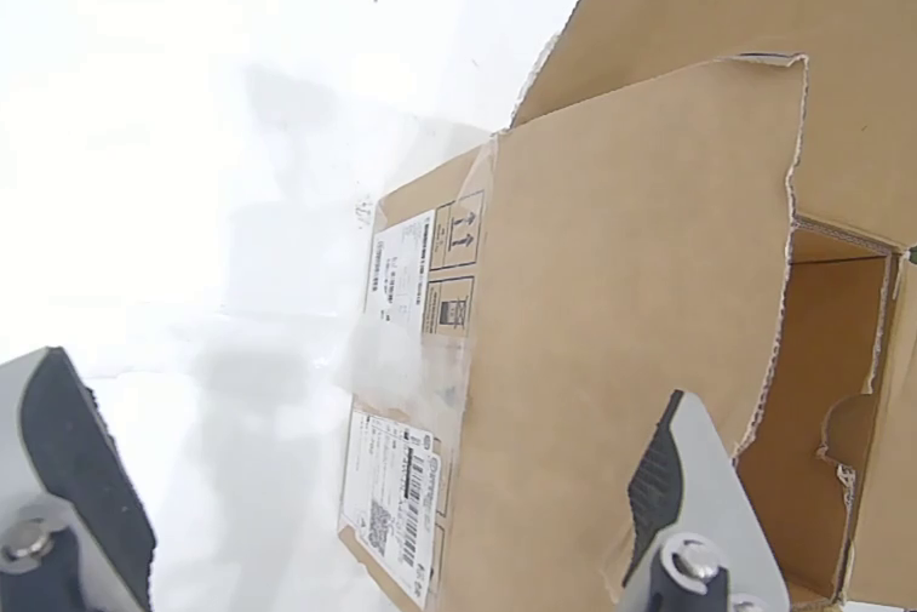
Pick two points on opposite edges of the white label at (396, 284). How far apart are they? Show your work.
True size ~ 6.0 cm
Edges: (392, 322), (405, 221)
Size in the image = sqrt((405 - 392)**2 + (322 - 221)**2) = 102 px
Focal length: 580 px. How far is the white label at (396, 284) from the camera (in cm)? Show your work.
Depth = focal length * true size / size in the image = 580 * 6.0 / 102 = 34.1 cm
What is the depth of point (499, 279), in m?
0.236
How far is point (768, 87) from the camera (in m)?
0.148
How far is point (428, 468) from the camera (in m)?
0.278
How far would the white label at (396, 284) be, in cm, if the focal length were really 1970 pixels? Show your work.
Depth = focal length * true size / size in the image = 1970 * 6.0 / 102 = 115.9 cm
